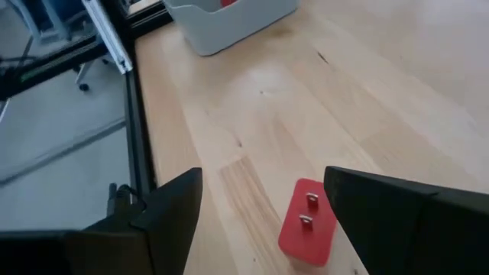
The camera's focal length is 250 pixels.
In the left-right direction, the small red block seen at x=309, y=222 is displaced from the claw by 2.5 centimetres to the right.
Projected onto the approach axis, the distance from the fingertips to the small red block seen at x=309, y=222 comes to 1.2 centimetres.
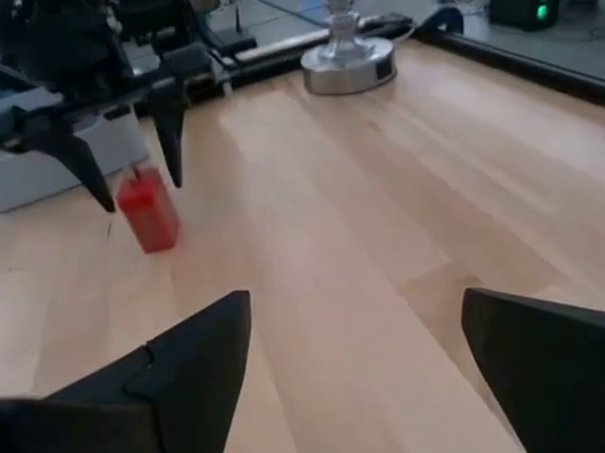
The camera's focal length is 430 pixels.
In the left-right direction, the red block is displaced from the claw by 14.7 centimetres to the left.
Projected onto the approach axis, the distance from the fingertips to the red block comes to 22.3 centimetres.
